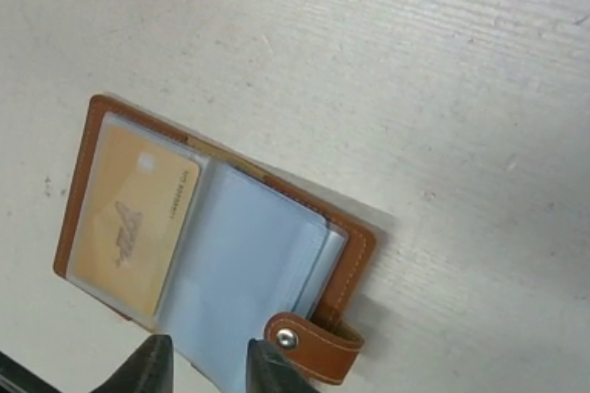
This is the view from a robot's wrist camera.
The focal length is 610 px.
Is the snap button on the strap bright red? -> No, it is silver.
Should the hand be moved left or right to match up with the gold card near <134, 221>? -> Left
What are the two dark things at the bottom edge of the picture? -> The gripper's fingers.
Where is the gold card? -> The gold card is in a clear sleeve on the left side of the open card holder.
